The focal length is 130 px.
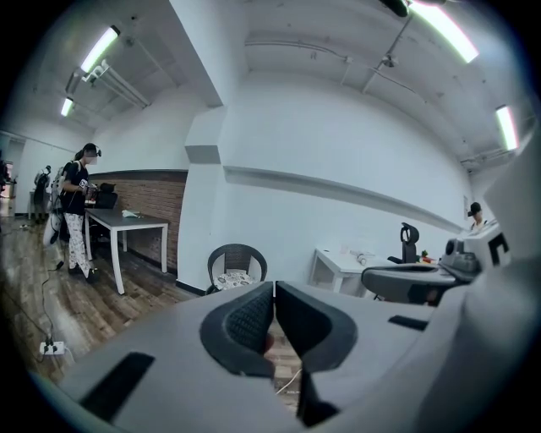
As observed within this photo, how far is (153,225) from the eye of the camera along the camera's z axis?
1187 mm

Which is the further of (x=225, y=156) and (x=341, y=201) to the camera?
(x=341, y=201)

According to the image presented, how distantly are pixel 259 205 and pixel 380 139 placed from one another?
1.740m

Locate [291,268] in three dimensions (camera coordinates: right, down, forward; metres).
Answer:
(0.218, 0.593, 1.371)

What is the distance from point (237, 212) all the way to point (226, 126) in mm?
948

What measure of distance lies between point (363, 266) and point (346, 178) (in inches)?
34.29

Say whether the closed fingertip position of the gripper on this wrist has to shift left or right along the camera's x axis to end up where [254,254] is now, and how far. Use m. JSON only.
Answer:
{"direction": "left", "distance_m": 0.187}

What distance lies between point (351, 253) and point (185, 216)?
1910 mm

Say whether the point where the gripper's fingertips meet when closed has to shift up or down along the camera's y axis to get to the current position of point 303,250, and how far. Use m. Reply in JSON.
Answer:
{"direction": "down", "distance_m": 0.332}

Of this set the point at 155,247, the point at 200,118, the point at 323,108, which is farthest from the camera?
the point at 155,247

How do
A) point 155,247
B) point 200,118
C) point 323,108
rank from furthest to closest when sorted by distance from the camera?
1. point 155,247
2. point 323,108
3. point 200,118

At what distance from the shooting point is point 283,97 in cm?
122.2

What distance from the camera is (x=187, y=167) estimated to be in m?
1.316

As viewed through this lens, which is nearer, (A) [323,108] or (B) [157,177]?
(A) [323,108]

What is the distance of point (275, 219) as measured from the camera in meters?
1.383

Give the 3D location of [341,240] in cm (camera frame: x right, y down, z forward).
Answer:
(80.8, 28.3, 135.2)

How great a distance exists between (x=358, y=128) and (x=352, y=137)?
193 millimetres

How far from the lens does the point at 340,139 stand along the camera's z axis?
3.933 feet

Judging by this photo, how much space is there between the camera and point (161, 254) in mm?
1443

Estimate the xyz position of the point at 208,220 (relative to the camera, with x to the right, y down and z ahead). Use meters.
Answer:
(-0.651, 0.043, 1.228)

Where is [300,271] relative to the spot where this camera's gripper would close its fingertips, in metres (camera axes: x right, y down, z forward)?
(0.317, 0.573, 1.257)

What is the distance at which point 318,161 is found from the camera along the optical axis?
121.1 centimetres

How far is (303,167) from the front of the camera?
3.994ft

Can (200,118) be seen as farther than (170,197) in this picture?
No

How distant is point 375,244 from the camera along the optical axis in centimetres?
133.1

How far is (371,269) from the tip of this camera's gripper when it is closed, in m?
0.115

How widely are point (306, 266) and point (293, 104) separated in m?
1.916
